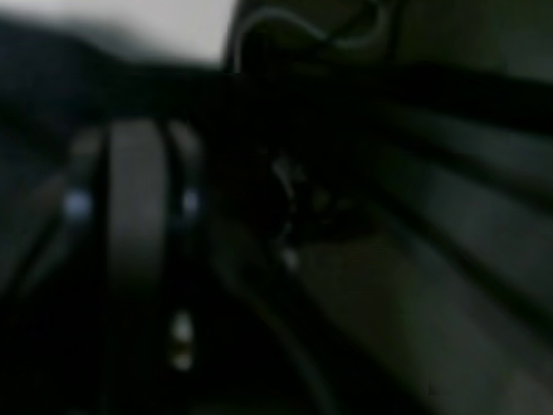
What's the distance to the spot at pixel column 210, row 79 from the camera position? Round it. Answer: I'd estimate 14 cm.
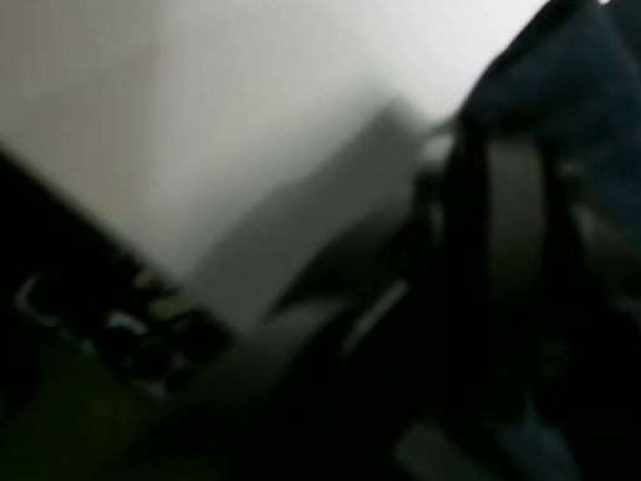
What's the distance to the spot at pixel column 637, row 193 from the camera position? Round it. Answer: I'd estimate 15 cm.
